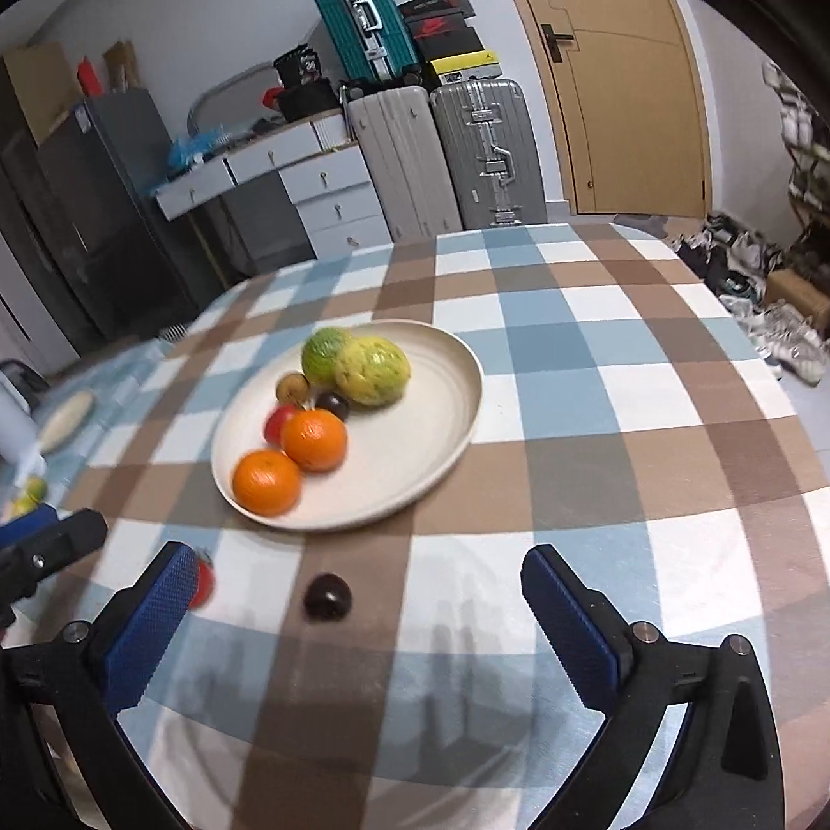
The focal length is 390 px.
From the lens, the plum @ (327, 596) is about 18.8 centimetres away.
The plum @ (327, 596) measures 2.6 centimetres across.
